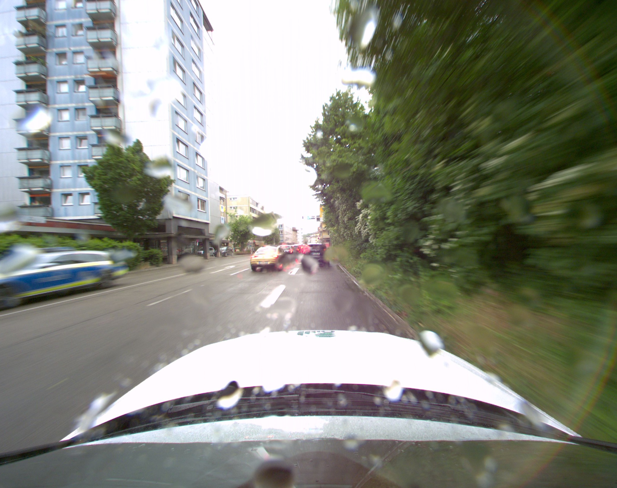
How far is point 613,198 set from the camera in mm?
1823

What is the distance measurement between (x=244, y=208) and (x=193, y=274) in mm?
68444

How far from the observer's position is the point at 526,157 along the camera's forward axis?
217 cm

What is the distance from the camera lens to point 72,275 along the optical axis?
25.2 ft

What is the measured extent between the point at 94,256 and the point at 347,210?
11.3 metres

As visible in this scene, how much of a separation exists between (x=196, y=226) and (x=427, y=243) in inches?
1105

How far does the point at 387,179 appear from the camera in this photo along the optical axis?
647 centimetres

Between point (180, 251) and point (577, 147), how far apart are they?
34.5 m

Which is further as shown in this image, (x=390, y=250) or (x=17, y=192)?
(x=17, y=192)

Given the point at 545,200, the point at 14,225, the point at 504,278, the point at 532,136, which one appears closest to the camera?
the point at 545,200

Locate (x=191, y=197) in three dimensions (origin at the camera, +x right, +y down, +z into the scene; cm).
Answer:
(-1378, -507, 2632)

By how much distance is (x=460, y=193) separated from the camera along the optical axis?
3278 mm

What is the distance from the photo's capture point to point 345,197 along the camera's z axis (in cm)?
1307

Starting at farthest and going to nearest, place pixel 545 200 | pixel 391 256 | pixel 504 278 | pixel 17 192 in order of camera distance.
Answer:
1. pixel 17 192
2. pixel 391 256
3. pixel 504 278
4. pixel 545 200

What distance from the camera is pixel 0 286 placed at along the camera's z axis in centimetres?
620

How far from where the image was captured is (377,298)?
5.94 meters

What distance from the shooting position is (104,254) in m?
9.29

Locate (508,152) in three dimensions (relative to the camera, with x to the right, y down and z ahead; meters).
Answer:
(1.64, -0.74, 1.93)

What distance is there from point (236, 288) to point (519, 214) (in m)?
7.58

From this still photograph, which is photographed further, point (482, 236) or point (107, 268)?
point (107, 268)

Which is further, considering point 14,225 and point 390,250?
point 14,225

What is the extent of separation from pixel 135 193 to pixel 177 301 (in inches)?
605

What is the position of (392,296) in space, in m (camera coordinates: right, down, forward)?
(1.77, 1.17, 5.10)
